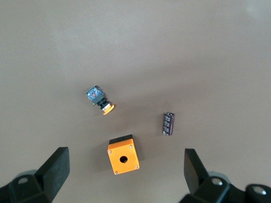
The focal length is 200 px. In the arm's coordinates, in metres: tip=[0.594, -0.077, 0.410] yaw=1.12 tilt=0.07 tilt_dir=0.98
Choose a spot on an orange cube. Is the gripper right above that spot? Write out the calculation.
Orange cube: pixel (123, 155)
Where the gripper would land: (127, 84)
Offset right in the picture ≈ -0.014 m
Offset up in the picture ≈ -0.188 m
Picture right, in the arm's axes = (cos(yaw), sin(yaw)) = (cos(1.12), sin(1.12)) = (0.436, 0.900)
Picture up, in the arm's axes = (-sin(yaw), cos(yaw)) = (-0.900, 0.436)
Move = offset right * picture right + offset up * picture up = -0.014 * (0.436, 0.900) + (-0.188) * (-0.900, 0.436) = (0.163, -0.095) m
Goal = tip + move = (0.594, -0.077) + (0.163, -0.095) = (0.757, -0.172) m
Distance to move = sqrt(0.163^2 + (-0.095)^2) = 0.189 m
Lined up (within 0.02 m)? 0.189 >= 0.02, so no
